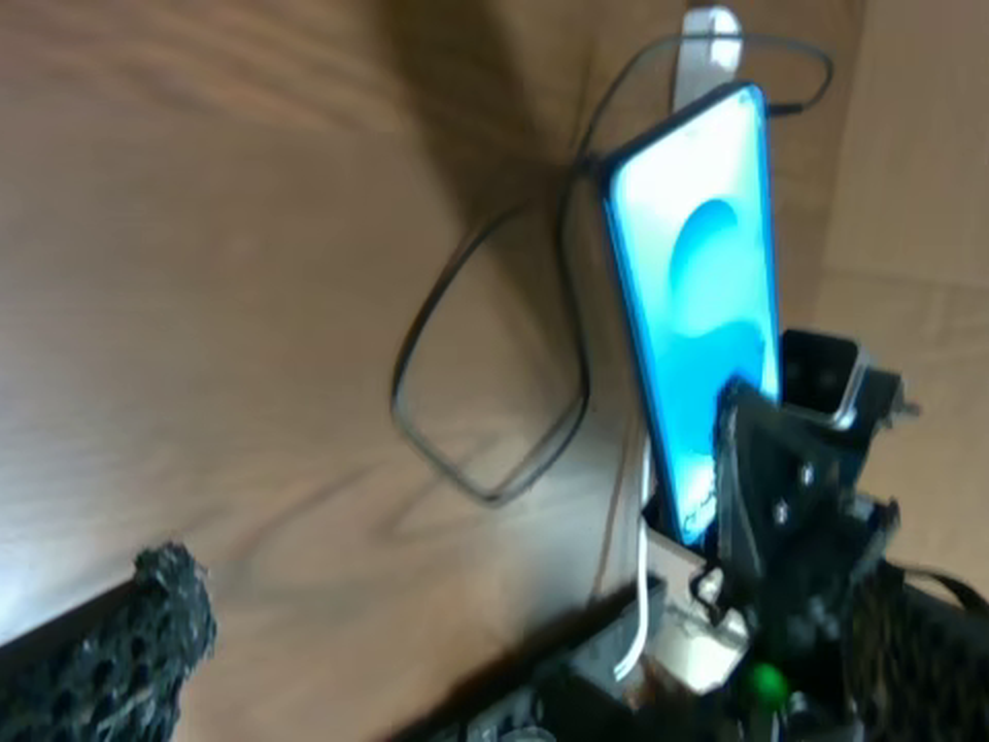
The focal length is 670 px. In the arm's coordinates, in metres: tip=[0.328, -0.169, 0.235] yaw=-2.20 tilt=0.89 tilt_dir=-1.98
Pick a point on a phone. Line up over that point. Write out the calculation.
Phone: pixel (685, 182)
Going straight down, the gripper lands at: (13, 337)
Offset right in the image ≈ 0.131 m
Offset up in the image ≈ 0.058 m
Image right, in the arm's axes = (cos(yaw), sin(yaw)) = (cos(-2.20), sin(-2.20)) = (-0.589, -0.808)
Image up, in the arm's axes = (-sin(yaw), cos(yaw)) = (0.808, -0.589)
Move = offset right * image right + offset up * image up = 0.131 * (-0.589, -0.808) + 0.058 * (0.808, -0.589) = (-0.030, -0.140) m
Target = tip + move = (0.328, -0.169) + (-0.030, -0.140) = (0.298, -0.309) m
Distance to move = sqrt((-0.030)^2 + (-0.140)^2) = 0.143 m
Lined up already (within 0.02 m)? 0.143 >= 0.02, so no
